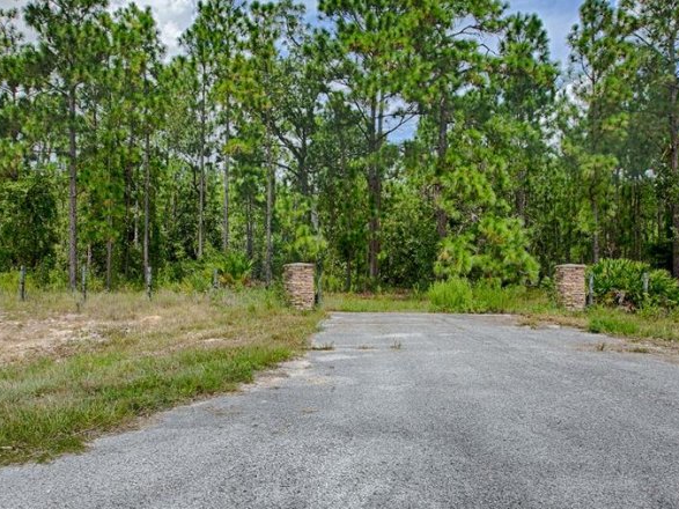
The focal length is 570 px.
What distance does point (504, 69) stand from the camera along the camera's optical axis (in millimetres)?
20696

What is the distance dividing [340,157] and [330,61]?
18.7 ft

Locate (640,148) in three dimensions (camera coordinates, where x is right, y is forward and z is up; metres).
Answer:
(12.58, 24.63, 4.45)

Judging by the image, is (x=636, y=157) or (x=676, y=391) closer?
(x=676, y=391)

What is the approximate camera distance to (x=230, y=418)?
458 centimetres

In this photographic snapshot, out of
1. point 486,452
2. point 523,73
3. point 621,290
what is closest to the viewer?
point 486,452

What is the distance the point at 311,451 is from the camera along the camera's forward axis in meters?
3.72

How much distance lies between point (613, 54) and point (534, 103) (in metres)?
3.24

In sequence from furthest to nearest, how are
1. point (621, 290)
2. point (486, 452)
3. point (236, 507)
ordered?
point (621, 290) > point (486, 452) > point (236, 507)

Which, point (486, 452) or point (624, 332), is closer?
point (486, 452)

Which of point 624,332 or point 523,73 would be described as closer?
point 624,332

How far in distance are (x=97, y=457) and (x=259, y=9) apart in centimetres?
2308

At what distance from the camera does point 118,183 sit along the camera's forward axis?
2438 centimetres

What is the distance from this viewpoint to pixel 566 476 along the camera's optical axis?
11.2 feet

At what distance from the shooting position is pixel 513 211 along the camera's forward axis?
28526 mm

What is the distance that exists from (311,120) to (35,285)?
1429cm

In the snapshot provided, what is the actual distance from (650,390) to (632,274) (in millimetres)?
10477

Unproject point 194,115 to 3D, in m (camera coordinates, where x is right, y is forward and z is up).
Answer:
(-7.49, 28.77, 7.20)

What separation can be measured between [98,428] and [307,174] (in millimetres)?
25626

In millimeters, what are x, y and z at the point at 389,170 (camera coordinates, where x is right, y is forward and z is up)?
(2191, 25526, 3761)

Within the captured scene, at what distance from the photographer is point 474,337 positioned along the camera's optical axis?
9.96 m

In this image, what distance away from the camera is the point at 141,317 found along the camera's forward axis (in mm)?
13387

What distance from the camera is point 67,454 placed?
3.67 metres
